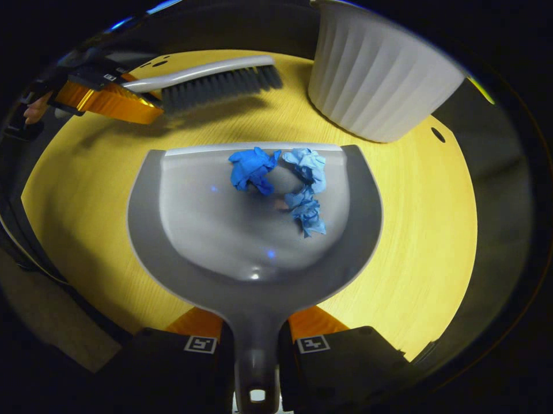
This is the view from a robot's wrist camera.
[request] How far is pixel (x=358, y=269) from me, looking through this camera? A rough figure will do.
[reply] That's 11cm.
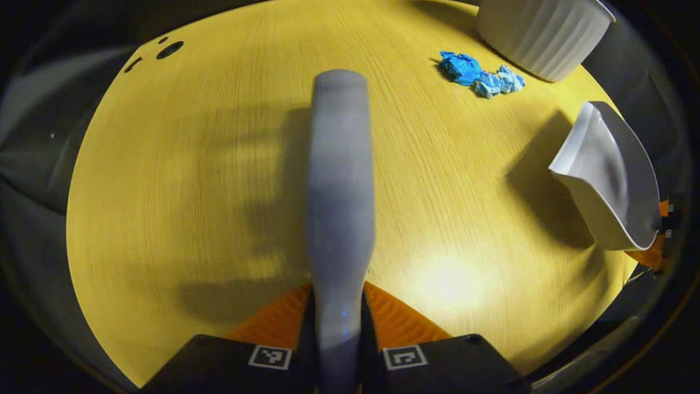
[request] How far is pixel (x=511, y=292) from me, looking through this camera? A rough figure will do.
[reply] That's 15cm.
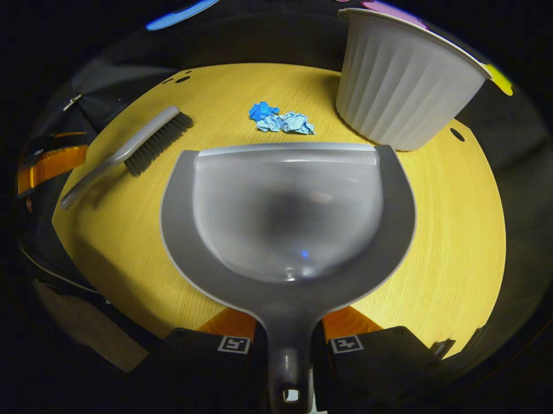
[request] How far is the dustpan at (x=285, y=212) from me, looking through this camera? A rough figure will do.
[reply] That's 16cm.
